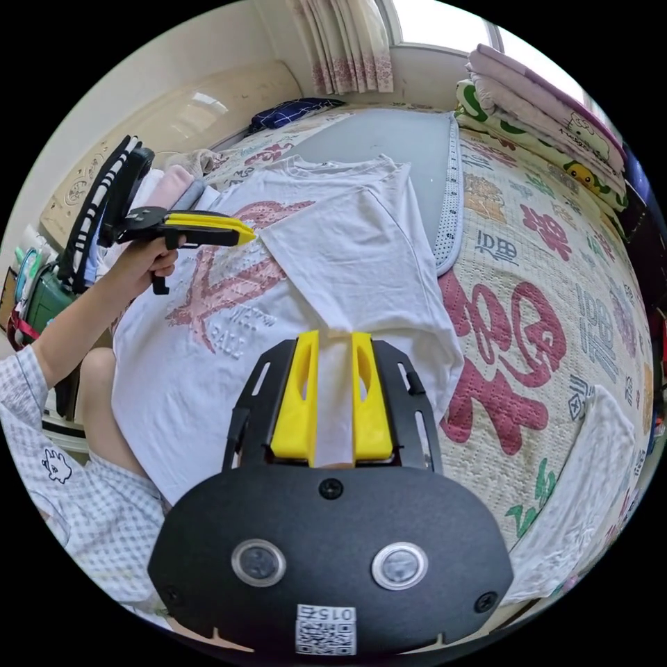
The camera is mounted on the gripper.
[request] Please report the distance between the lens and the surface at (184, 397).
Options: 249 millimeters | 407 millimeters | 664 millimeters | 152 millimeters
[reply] 249 millimeters
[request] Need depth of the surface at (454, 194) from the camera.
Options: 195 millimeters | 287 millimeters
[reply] 287 millimeters
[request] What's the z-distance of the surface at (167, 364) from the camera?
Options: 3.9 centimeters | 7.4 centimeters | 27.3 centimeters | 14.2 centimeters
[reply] 27.3 centimeters
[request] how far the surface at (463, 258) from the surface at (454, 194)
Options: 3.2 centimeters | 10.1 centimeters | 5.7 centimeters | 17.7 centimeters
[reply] 17.7 centimeters
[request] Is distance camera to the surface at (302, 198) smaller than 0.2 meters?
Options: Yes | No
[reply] No
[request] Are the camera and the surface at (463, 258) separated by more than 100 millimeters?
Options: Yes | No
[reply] Yes
